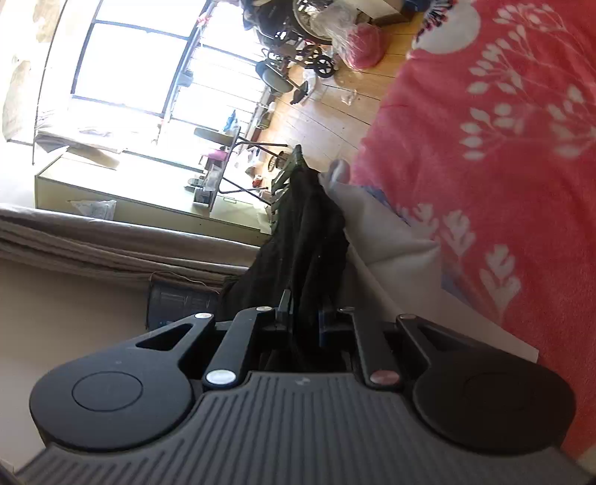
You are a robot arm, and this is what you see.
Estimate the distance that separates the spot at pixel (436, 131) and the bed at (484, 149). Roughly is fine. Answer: 5 cm
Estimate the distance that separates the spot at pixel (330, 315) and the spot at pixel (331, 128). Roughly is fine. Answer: 147 cm
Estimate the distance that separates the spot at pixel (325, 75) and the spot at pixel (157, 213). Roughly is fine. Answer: 145 cm
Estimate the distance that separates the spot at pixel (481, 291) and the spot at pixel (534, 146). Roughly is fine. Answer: 11 cm
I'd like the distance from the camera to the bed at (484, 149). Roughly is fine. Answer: 17 cm
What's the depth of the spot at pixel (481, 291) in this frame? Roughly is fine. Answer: 16 cm
